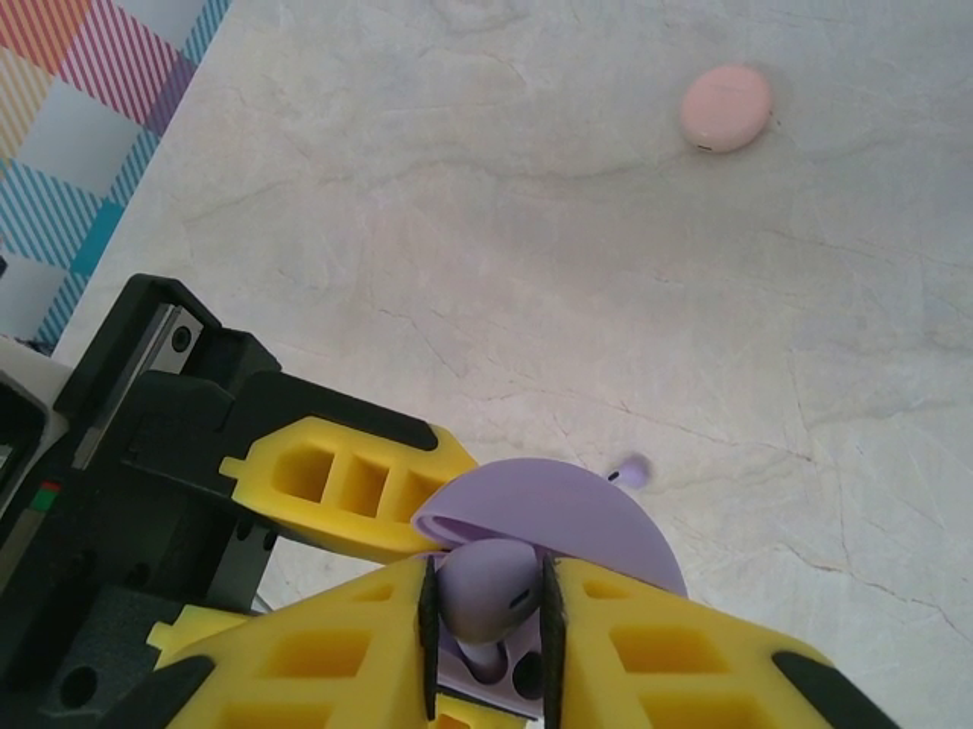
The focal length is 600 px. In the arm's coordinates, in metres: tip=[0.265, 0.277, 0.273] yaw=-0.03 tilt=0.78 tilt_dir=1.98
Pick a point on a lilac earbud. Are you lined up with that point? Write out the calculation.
Lilac earbud: pixel (487, 579)
Where the gripper would land if lowered straight down: (488, 591)
Gap right in the image: about 0.002 m
Gap up in the image: about 0.002 m
Image right, in the arm's axes = (cos(yaw), sin(yaw)) = (cos(-0.03), sin(-0.03)) = (1.000, -0.030)
Image up, in the arm's axes = (-sin(yaw), cos(yaw)) = (0.030, 1.000)
Move = gap right * image right + gap up * image up = 0.002 * (1.000, -0.030) + 0.002 * (0.030, 1.000) = (0.002, 0.002) m
New position = tip + move = (0.265, 0.277) + (0.002, 0.002) = (0.267, 0.279) m
Distance to move = sqrt(0.002^2 + 0.002^2) = 0.003 m
Lined up (within 0.02 m)? 0.003 < 0.02, so yes
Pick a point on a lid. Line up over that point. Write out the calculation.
Lid: pixel (586, 517)
Where the gripper would land if lowered straight down: (488, 591)
Gap right in the image: about 0.014 m
Gap up in the image: about 0.011 m
Image right, in the arm's axes = (cos(yaw), sin(yaw)) = (cos(-0.03), sin(-0.03)) = (1.000, -0.030)
Image up, in the arm's axes = (-sin(yaw), cos(yaw)) = (0.030, 1.000)
Move = gap right * image right + gap up * image up = 0.014 * (1.000, -0.030) + 0.011 * (0.030, 1.000) = (0.014, 0.011) m
New position = tip + move = (0.265, 0.277) + (0.014, 0.011) = (0.279, 0.288) m
Distance to move = sqrt(0.014^2 + 0.011^2) = 0.018 m
Already lined up (within 0.02 m)? 0.018 < 0.02, so yes
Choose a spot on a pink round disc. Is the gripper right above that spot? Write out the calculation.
Pink round disc: pixel (727, 107)
Where the gripper would land if lowered straight down: (488, 591)
Gap right in the image: about 0.051 m
Gap up in the image: about 0.232 m
Image right, in the arm's axes = (cos(yaw), sin(yaw)) = (cos(-0.03), sin(-0.03)) = (1.000, -0.030)
Image up, in the arm's axes = (-sin(yaw), cos(yaw)) = (0.030, 1.000)
Move = gap right * image right + gap up * image up = 0.051 * (1.000, -0.030) + 0.232 * (0.030, 1.000) = (0.058, 0.230) m
New position = tip + move = (0.265, 0.277) + (0.058, 0.230) = (0.323, 0.507) m
Distance to move = sqrt(0.058^2 + 0.230^2) = 0.237 m
Lined up (within 0.02 m)? 0.237 >= 0.02, so no
